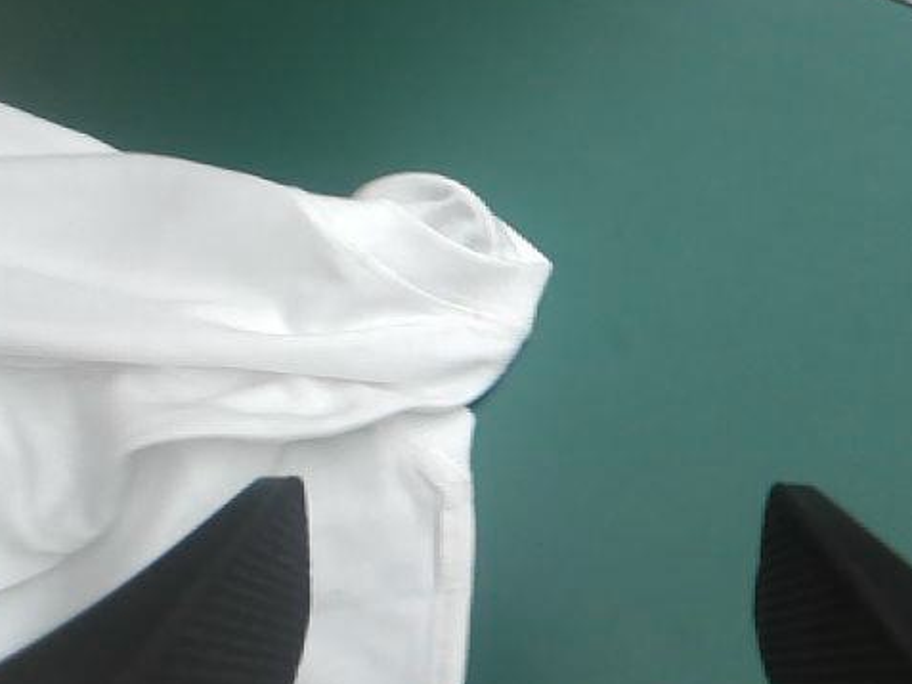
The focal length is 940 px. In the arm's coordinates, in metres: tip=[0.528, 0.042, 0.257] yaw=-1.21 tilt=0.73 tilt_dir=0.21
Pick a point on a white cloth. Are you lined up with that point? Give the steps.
White cloth: pixel (152, 333)
Where the gripper would land if lowered straight down: (444, 607)
Error right in the image ≈ -0.097 m
Error up in the image ≈ 0.080 m
Image right, in the arm's axes = (cos(yaw), sin(yaw)) = (cos(-1.21), sin(-1.21)) = (0.353, -0.936)
Image up, in the arm's axes = (-sin(yaw), cos(yaw)) = (0.936, 0.353)
Move = error right × image right + error up × image up = -0.097 × (0.353, -0.936) + 0.080 × (0.936, 0.353) = (0.041, 0.119) m
Goal = tip + move = (0.528, 0.042) + (0.041, 0.119) = (0.569, 0.161) m
Distance to move = √(0.041² + 0.119²) = 0.126 m
Lined up (within 0.02 m)? 0.126 ≥ 0.02, so no
